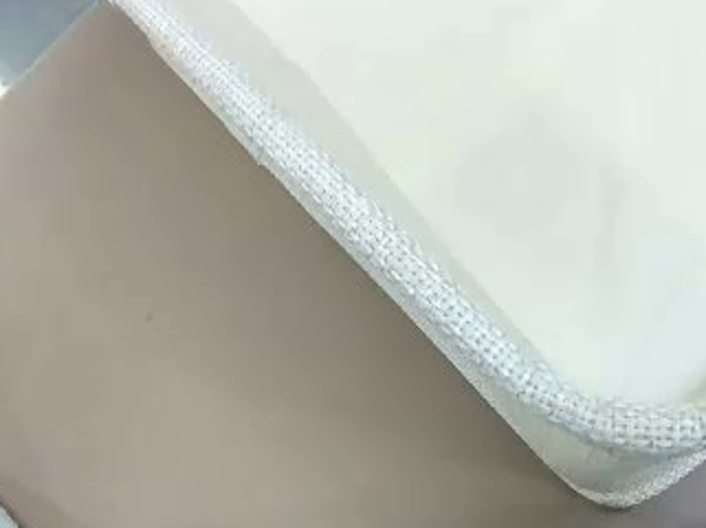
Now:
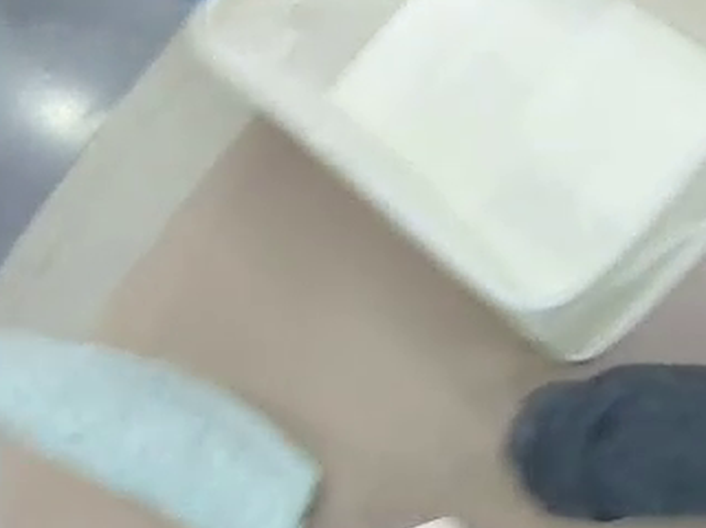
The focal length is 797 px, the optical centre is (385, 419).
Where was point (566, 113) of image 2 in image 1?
[625, 49]
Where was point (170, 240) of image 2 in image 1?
out of view
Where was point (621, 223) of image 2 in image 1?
out of view
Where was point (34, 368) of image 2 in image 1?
out of view
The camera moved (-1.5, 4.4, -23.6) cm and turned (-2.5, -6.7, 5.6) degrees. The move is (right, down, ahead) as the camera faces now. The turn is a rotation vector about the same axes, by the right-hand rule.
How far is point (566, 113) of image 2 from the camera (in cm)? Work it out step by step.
Same point in image 1: (625, 49)
Lens distortion: too large to triangulate
Depth ≈ 47.0 cm
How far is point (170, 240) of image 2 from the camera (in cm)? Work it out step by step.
Same point in image 1: out of view, so can't triangulate
Depth ≈ 57.5 cm
